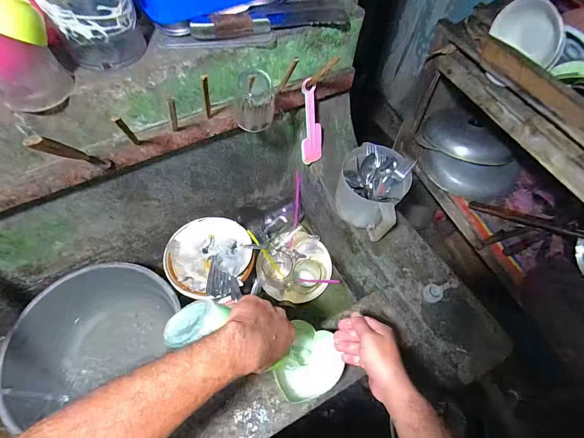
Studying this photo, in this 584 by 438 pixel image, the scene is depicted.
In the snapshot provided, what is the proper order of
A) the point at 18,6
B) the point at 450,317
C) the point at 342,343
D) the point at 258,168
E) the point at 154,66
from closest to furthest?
the point at 18,6
the point at 154,66
the point at 342,343
the point at 450,317
the point at 258,168

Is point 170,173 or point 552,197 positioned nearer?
point 170,173

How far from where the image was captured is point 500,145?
110.8 cm

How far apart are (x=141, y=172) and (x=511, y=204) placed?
1.218m

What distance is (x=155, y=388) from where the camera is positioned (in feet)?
0.916

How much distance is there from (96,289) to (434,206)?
1.284 m

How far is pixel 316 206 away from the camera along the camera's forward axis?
0.859 m

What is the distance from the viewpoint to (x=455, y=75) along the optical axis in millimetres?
925

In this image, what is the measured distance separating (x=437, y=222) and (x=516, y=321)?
0.531m

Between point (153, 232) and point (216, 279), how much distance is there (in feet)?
0.771

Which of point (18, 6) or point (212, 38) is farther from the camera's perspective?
point (212, 38)

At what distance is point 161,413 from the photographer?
0.276 metres

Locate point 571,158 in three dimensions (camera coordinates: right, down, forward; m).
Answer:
(0.662, -0.143, 0.731)

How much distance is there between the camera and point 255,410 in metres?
0.603

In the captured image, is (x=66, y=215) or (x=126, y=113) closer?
(x=126, y=113)

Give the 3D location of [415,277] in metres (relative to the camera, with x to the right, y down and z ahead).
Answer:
(0.270, 0.127, 0.676)

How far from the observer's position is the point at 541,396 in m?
1.036

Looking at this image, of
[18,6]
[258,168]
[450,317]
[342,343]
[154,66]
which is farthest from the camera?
[258,168]

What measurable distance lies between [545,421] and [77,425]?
138.9cm

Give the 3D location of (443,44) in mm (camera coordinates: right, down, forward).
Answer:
(459, -530, 937)

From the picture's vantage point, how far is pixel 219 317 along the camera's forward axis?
388 mm

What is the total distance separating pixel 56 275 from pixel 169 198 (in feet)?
1.120

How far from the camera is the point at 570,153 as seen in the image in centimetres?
73.1
